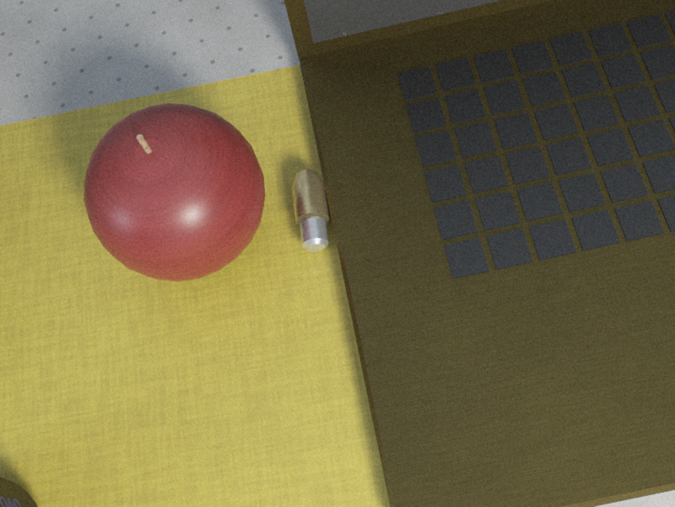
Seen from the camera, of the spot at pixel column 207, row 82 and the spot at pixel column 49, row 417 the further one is the spot at pixel column 207, row 82.
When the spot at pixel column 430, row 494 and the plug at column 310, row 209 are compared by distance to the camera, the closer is the spot at pixel column 430, row 494.
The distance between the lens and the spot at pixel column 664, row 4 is 36.8 centimeters.
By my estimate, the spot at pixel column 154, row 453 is 32.1 centimeters from the camera.
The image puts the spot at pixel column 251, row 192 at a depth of 31.4 centimeters.
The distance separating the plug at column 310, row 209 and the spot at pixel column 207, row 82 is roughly 10.6 centimeters.
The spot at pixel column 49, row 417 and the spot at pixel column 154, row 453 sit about 5.3 centimeters from each other.
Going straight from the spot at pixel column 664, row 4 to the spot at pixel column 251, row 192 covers 22.5 centimeters.
